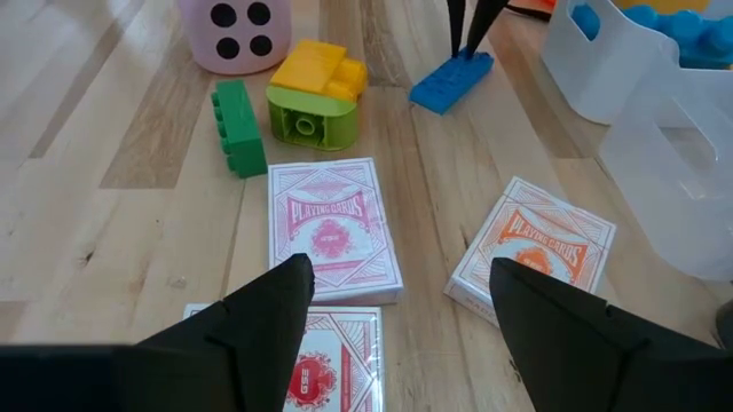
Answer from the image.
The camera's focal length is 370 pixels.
Seen from the camera, the spot at pixel (692, 41) lies further off than the pink-and-white card packs at (332, 227) by about 3.5in.
Seen from the camera, the spot at pixel (537, 199) lies further off than the spot at pixel (26, 359) by about 7.6in.
Seen from the camera, the spot at pixel (510, 25) lies further off than the spot at pixel (388, 87) by about 3.4in.
Looking through the camera, the spot at pixel (465, 261) is about 7.8in away.
The distance from the camera to the spot at pixel (22, 255) is 7.9in.
The distance of the pink-and-white card packs at (332, 227) from the spot at pixel (465, 261) is about 2.9in.
